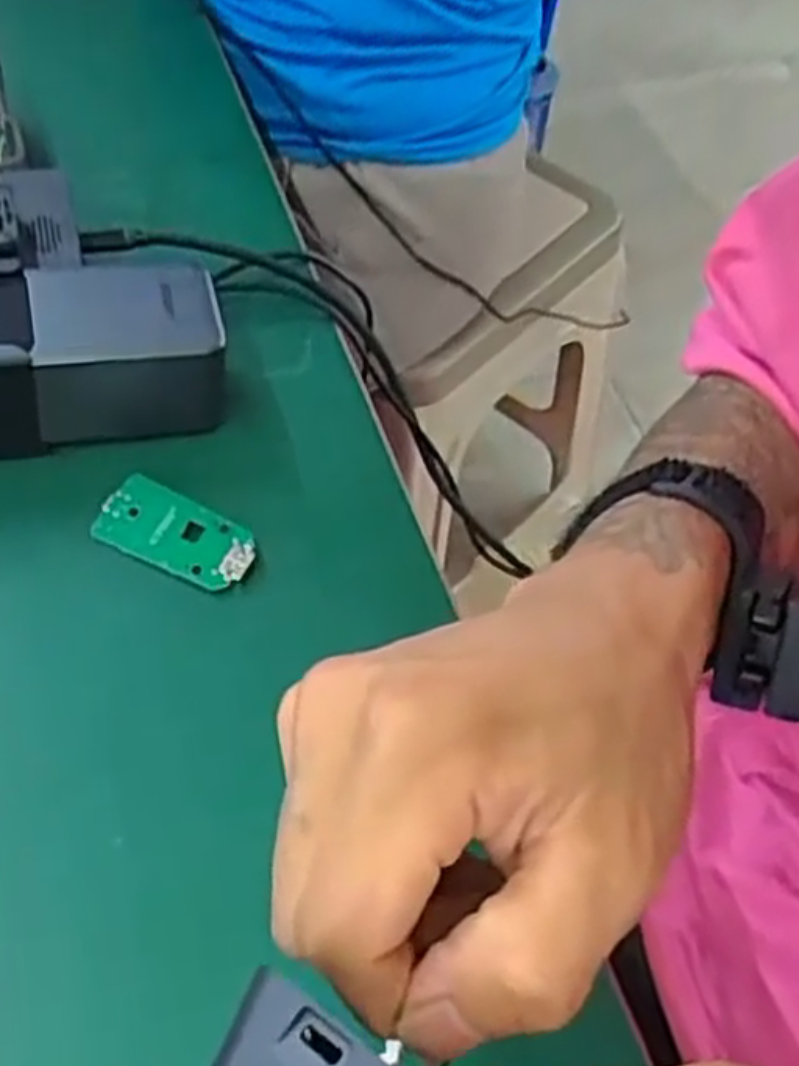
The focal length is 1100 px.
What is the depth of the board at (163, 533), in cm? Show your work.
Edge pixels: (105, 499), (250, 572)
True span ≈ 6.4 cm
Span in the image = √((250 − 105)² + (572 − 499)²) = 162 px
Depth = focal length × true span / span in the image = 1100 × 6.4 / 162 = 43.5 cm
